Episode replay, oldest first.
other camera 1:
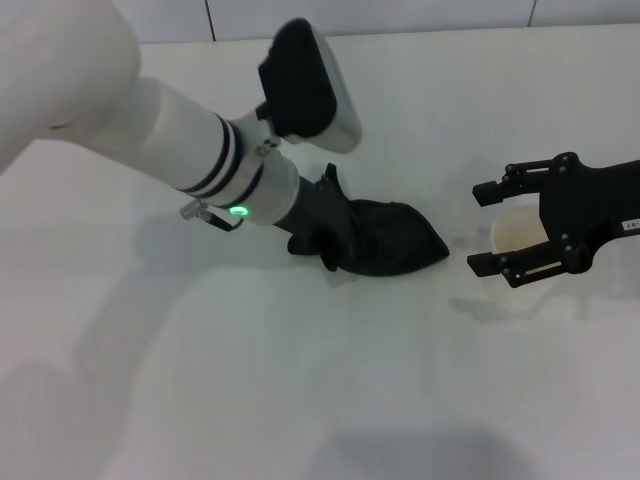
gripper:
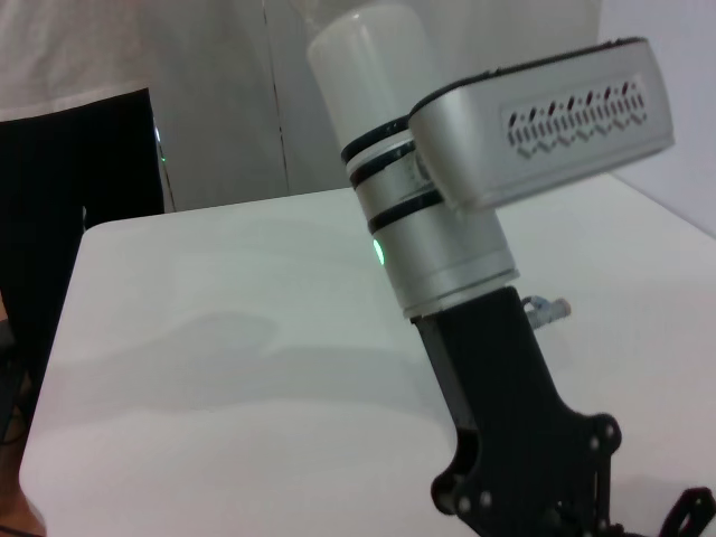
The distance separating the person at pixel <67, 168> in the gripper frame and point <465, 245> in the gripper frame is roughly 132.5cm.
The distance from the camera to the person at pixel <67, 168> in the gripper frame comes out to 141.3cm.
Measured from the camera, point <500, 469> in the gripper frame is 27.7cm away.
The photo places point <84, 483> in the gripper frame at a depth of 41.3cm.
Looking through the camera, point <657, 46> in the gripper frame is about 66.2cm away.
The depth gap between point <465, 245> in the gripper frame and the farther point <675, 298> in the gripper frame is 27.7cm.
